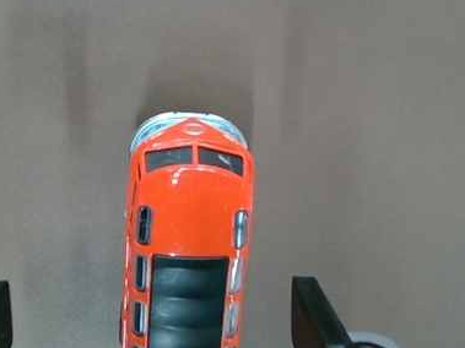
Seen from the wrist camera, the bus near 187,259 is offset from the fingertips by 1 cm right.
